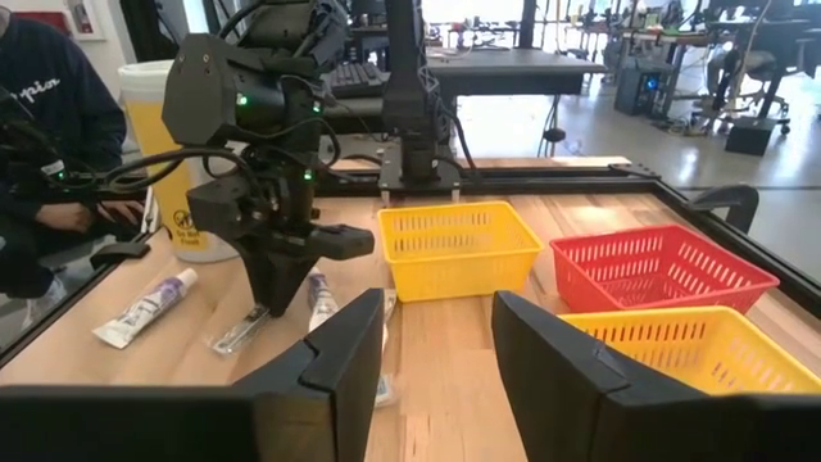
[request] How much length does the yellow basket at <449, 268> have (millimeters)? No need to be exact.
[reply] 172 millimeters.
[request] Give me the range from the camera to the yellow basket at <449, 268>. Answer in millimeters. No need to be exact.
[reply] 394 millimeters.
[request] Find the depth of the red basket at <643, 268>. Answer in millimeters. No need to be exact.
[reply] 430 millimeters.
